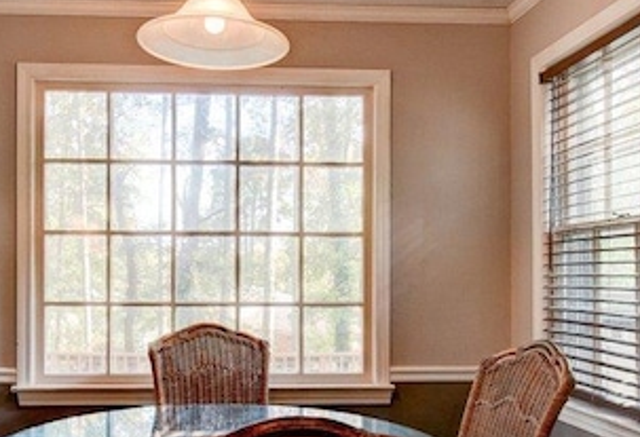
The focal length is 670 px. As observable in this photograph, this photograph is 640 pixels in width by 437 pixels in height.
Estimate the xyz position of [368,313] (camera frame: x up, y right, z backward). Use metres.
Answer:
(-0.46, 0.22, -3.25)

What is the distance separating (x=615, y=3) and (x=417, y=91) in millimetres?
899

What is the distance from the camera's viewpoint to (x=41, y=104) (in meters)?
3.03

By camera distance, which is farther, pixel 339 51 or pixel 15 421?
pixel 339 51

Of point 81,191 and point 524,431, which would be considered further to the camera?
point 81,191

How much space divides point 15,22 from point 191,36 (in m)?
1.40

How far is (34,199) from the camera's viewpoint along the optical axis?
116 inches

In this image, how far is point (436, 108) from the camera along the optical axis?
340 centimetres

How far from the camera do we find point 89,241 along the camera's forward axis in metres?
3.01

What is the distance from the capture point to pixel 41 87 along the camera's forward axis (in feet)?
9.97

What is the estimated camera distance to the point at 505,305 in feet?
11.1

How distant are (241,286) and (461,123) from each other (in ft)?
4.26

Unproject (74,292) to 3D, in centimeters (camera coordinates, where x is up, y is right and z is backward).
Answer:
(-34, -115, -297)

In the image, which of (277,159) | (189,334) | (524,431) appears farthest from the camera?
(277,159)

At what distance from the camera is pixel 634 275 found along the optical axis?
8.38 ft

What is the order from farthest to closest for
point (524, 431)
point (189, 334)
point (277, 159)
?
point (277, 159), point (189, 334), point (524, 431)

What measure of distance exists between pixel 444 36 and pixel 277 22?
80cm

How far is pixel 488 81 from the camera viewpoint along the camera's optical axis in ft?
11.4

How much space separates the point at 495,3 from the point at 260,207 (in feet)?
4.69

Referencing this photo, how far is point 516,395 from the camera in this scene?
201cm

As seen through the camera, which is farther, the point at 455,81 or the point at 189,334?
the point at 455,81

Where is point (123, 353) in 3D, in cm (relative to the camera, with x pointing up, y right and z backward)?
(-63, -92, -297)

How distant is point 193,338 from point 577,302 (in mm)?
1554
